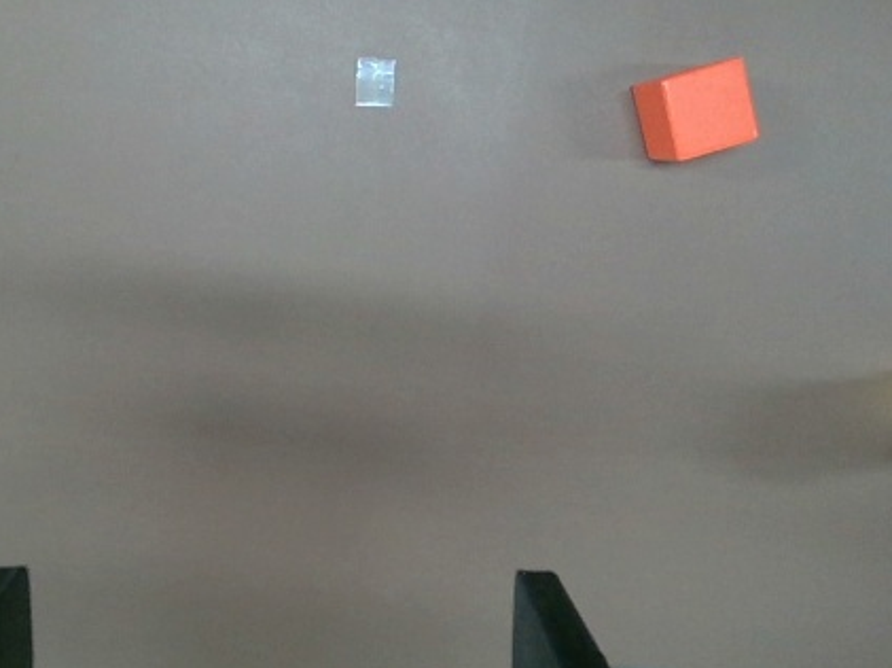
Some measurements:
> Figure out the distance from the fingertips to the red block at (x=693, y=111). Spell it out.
Four hundred sixteen millimetres.
